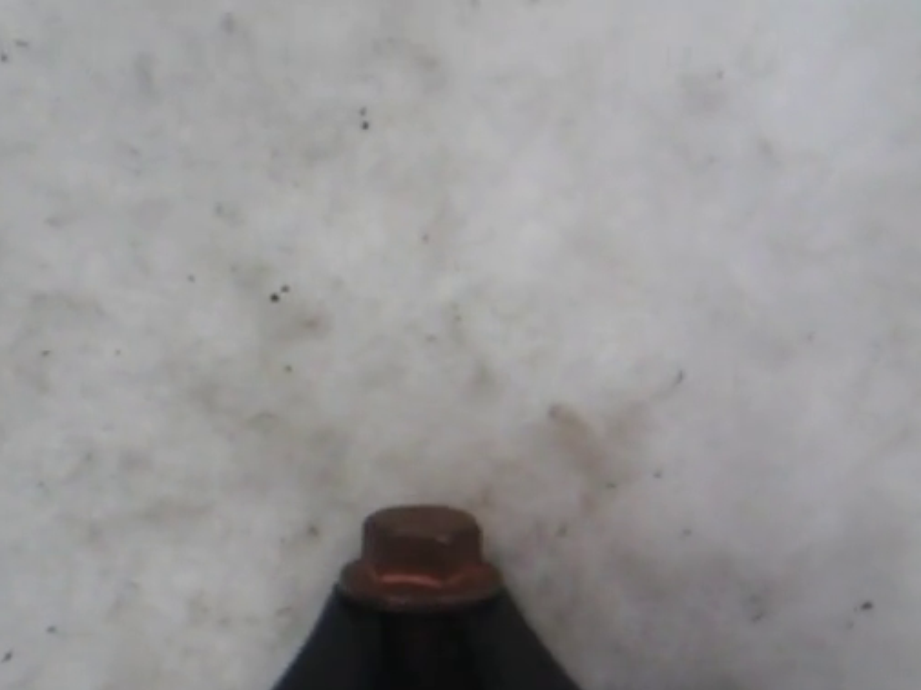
How wide is the copper-coloured bolt @ (420, 557) from the gripper's point of view? (Unit: mm)
Answer: 17 mm
Camera-to-copper-coloured bolt @ (420, 557) range? (Unit: mm)
Answer: 109 mm
